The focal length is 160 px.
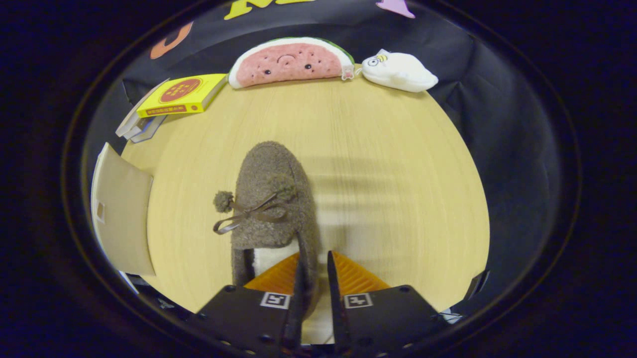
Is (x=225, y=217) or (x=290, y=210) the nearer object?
(x=290, y=210)

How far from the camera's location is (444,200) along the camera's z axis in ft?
0.643

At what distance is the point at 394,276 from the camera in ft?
0.482

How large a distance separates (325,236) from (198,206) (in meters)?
0.186

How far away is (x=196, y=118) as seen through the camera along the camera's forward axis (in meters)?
0.270

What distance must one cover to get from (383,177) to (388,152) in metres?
0.055

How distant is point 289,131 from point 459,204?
0.319m

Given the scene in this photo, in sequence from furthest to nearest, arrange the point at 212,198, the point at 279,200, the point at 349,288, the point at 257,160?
the point at 212,198 > the point at 257,160 > the point at 279,200 > the point at 349,288

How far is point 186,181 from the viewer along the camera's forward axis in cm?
19.3

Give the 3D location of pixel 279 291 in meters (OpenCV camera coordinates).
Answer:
(-0.027, 0.077, 0.073)

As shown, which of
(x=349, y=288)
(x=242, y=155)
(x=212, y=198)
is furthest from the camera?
(x=242, y=155)

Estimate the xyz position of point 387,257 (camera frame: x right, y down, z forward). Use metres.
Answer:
(0.076, 0.103, 0.159)

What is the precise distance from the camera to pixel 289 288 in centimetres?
7.8

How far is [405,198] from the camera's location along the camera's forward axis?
19.6cm

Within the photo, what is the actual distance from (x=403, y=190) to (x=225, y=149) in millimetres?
282

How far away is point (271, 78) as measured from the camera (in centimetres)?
28.7

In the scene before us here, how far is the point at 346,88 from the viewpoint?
12.59 inches

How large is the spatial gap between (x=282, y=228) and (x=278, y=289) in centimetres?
5.8

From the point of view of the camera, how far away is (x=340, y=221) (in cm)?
18.0

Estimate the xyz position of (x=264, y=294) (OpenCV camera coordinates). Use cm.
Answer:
(-3.2, 7.2, 6.2)

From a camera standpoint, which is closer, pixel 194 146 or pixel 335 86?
pixel 194 146

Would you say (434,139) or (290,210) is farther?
(434,139)

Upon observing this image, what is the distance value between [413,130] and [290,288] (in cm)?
33.3
